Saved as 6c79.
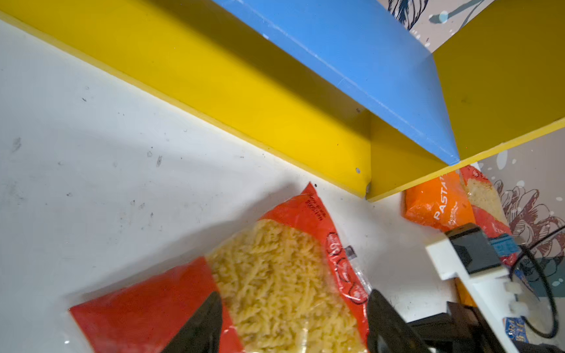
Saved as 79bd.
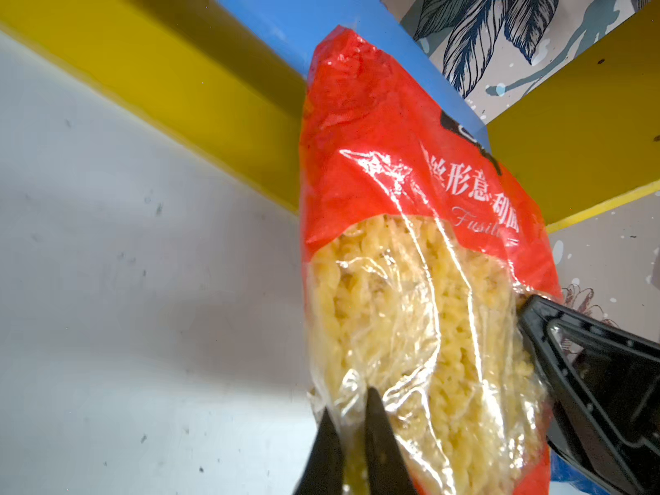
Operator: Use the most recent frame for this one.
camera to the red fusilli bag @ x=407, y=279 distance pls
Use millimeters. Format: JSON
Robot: {"result_mm": 99}
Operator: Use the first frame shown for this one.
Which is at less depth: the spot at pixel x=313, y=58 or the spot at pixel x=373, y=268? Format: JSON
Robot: {"result": "spot at pixel x=313, y=58"}
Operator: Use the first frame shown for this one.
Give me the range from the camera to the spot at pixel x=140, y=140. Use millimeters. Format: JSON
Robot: {"result_mm": 231}
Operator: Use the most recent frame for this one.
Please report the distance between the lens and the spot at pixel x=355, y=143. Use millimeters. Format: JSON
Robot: {"result_mm": 102}
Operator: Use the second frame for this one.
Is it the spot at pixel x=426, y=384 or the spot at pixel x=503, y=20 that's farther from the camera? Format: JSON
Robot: {"result": "spot at pixel x=503, y=20"}
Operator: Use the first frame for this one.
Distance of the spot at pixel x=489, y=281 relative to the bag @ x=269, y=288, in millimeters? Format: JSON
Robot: {"result_mm": 176}
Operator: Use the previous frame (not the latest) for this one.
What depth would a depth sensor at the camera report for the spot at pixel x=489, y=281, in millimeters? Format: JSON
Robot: {"result_mm": 167}
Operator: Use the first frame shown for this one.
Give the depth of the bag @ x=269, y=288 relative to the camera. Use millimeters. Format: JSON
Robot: {"result_mm": 191}
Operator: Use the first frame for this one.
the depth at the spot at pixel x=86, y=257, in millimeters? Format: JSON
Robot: {"result_mm": 183}
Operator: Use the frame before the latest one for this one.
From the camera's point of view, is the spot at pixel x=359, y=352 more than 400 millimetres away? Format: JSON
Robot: {"result": false}
